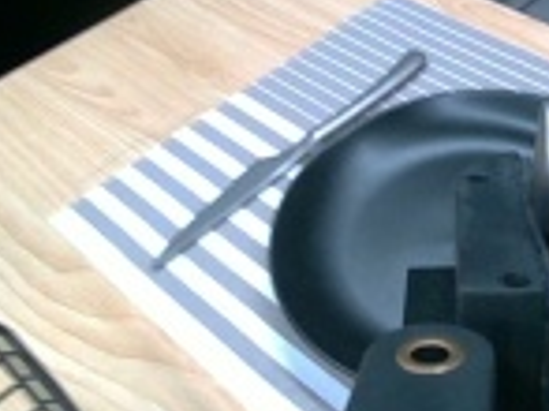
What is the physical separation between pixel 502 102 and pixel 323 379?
7.69 inches

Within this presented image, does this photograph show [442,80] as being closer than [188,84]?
Yes

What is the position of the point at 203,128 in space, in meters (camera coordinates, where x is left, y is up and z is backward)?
(0.044, 0.052, -0.566)

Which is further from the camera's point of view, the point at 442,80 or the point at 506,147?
the point at 442,80

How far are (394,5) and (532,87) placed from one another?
147 mm

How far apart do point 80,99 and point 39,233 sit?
0.411ft

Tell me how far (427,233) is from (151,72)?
0.893 feet

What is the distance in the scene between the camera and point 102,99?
0.614 metres

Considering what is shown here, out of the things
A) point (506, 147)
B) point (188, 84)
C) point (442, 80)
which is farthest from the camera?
point (188, 84)

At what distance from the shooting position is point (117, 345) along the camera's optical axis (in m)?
0.460

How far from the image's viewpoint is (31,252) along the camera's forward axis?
0.525 metres

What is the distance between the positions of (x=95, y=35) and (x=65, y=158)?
0.140m

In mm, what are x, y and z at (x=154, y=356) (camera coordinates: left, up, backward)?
(58, -77, -449)

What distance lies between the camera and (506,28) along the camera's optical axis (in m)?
0.564

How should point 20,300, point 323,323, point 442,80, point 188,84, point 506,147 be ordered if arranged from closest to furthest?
point 323,323, point 506,147, point 20,300, point 442,80, point 188,84

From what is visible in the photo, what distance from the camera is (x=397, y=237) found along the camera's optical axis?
449 millimetres

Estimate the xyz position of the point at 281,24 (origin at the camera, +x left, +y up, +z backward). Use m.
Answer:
(-0.007, 0.139, -0.630)

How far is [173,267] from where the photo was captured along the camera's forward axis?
488mm

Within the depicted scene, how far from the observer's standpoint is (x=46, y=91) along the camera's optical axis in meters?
0.636

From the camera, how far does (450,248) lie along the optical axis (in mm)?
434

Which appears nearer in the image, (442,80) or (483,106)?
(483,106)

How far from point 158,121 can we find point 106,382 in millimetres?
200

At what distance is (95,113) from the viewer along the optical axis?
60.4cm
